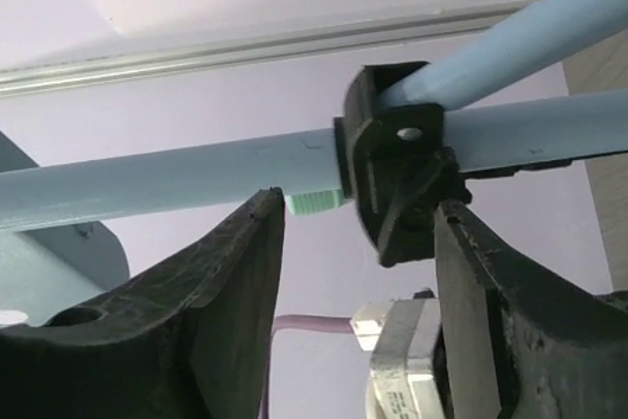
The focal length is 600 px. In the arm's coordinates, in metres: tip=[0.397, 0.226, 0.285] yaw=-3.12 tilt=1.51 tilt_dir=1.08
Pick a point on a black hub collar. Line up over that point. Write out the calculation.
Black hub collar: pixel (396, 151)
Spot straight below the gripper: right of the image
Offset right in the image ≈ -0.002 m
Offset up in the image ≈ -0.028 m
Image right, in the arm's axes = (cos(yaw), sin(yaw)) = (cos(-3.12), sin(-3.12)) = (-1.000, -0.022)
Image up, in the arm's axes = (-sin(yaw), cos(yaw)) = (0.022, -1.000)
Move = offset right × image right + offset up × image up = -0.002 × (-1.000, -0.022) + (-0.028) × (0.022, -1.000) = (0.001, 0.028) m
Goal = tip + move = (0.397, 0.226) + (0.001, 0.028) = (0.398, 0.254) m
Length of the move = √(0.001² + 0.028²) = 0.028 m
Lined up to begin with (within 0.02 m)? 0.028 ≥ 0.02, so no
